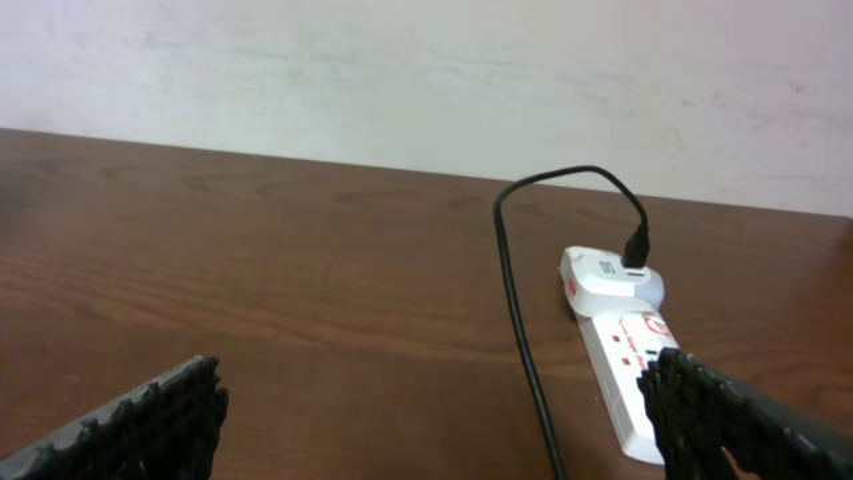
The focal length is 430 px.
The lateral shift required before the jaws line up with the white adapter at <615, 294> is 14.4 cm right.
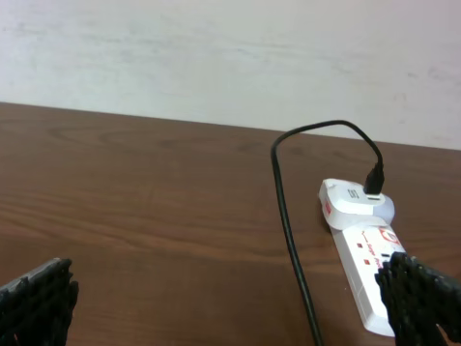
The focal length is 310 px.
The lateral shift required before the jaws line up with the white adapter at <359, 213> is 14.4 cm right.
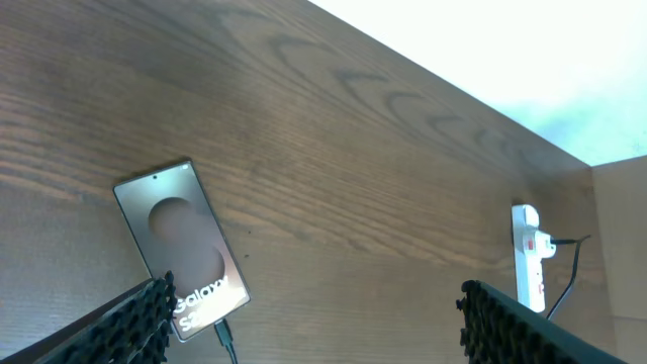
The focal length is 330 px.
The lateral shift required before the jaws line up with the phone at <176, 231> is 14.9 cm left.
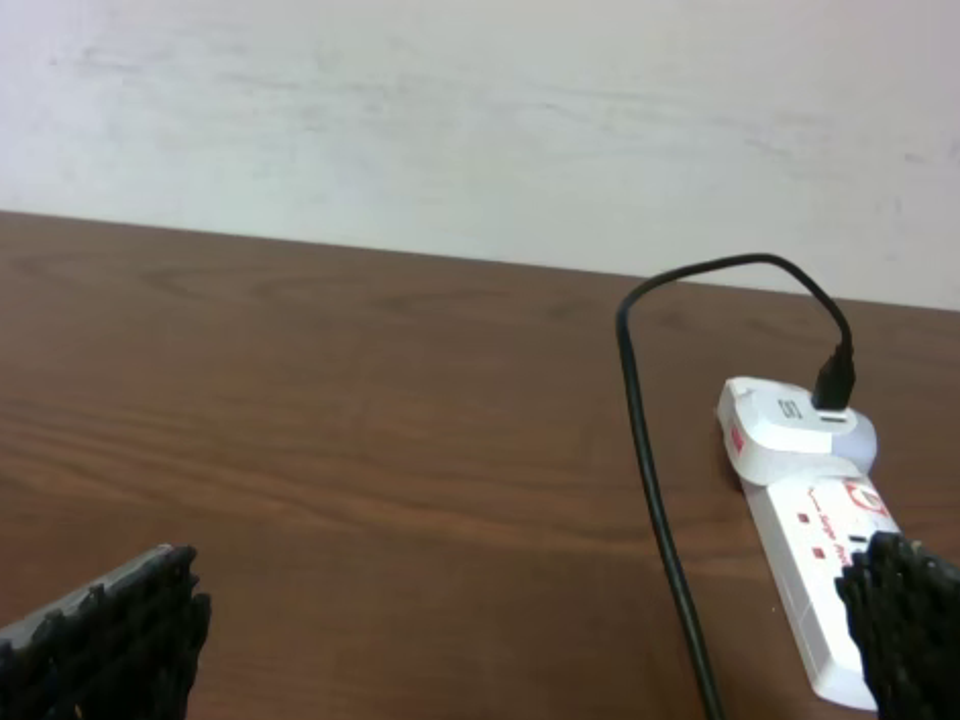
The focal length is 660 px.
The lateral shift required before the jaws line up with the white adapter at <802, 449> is 14.4 cm right.
